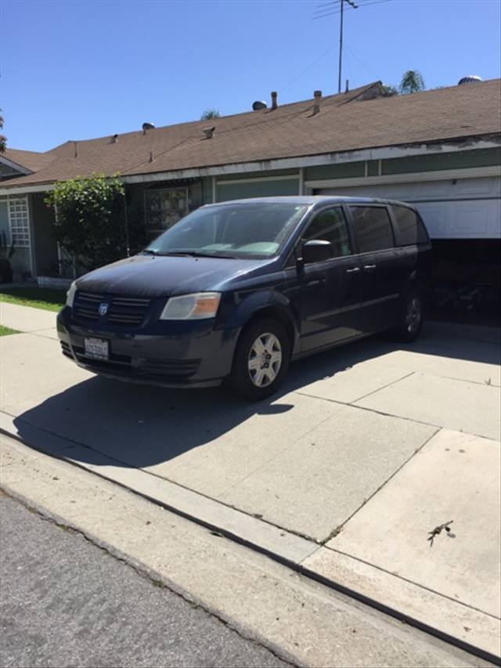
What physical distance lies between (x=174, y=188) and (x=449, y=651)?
12094mm

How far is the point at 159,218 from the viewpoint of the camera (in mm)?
13828

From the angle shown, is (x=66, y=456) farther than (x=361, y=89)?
No

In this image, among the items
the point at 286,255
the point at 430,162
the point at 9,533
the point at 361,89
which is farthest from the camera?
the point at 361,89

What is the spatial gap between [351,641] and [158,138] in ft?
57.2

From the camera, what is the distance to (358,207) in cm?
679

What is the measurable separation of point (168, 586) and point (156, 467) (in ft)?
4.51

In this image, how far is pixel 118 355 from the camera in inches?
188

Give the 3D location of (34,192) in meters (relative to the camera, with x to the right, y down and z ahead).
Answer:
(-6.11, -4.00, 15.82)

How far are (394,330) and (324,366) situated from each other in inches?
62.4

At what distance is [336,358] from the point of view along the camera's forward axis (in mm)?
7016

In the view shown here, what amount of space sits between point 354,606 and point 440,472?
5.00 feet

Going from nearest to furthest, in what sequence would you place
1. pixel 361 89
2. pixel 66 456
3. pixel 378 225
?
pixel 66 456 < pixel 378 225 < pixel 361 89

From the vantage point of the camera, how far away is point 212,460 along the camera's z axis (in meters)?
4.23

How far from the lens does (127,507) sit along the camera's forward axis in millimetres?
3658

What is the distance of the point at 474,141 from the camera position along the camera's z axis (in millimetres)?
7867

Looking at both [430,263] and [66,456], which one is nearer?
[66,456]

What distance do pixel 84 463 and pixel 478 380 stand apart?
4219mm

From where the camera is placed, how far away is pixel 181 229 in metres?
6.44

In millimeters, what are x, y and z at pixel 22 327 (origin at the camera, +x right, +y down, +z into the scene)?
(-3773, -104, 9266)

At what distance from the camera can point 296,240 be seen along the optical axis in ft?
18.4

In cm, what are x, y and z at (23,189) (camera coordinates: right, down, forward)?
(-640, -405, 1577)

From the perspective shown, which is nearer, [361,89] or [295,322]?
[295,322]
